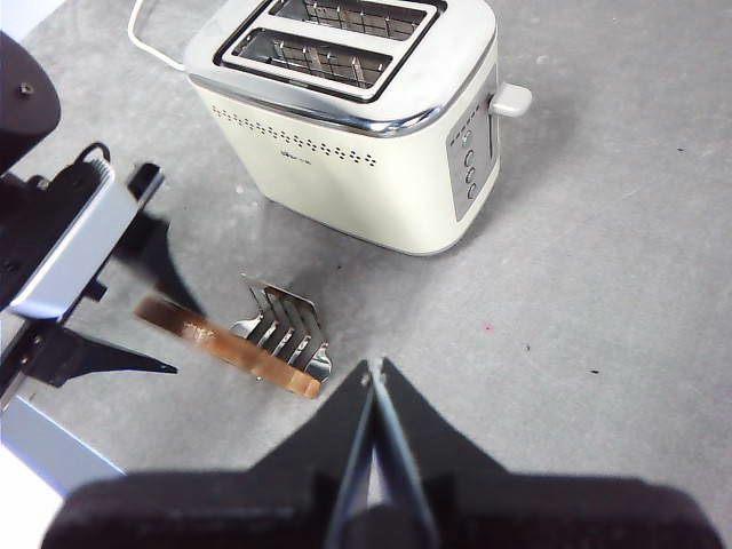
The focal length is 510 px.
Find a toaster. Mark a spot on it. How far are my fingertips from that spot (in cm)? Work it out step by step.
Where the fingertips would meet: at (379, 396), depth: about 12.3 cm
Toaster: at (357, 109), depth: about 35.2 cm
Ahead = object depth - fingertip depth = 35.2 - 12.3 = 22.9 cm
Right of the fingertips: about -1.3 cm
Down from the fingertips: about -14.1 cm
Total distance = sqrt(ahead^2 + right^2 + down^2) = sqrt(22.9^2 + (-1.3)^2 + (-14.1)^2) = 26.9 cm
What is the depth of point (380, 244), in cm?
49.0
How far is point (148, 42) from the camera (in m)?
0.77
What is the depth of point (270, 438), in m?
0.44
